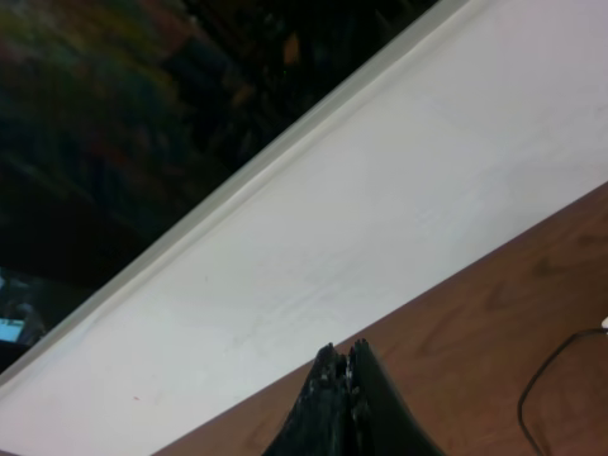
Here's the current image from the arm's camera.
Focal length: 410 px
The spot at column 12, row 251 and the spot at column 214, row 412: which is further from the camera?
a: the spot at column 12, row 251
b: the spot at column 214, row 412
a
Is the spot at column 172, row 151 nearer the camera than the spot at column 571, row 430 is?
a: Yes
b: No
b
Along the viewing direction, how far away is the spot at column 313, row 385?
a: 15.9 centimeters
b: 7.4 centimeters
b
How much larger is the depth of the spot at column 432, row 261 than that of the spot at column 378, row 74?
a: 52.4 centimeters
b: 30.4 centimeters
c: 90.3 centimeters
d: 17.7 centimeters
d
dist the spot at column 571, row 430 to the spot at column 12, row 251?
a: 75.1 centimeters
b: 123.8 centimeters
b
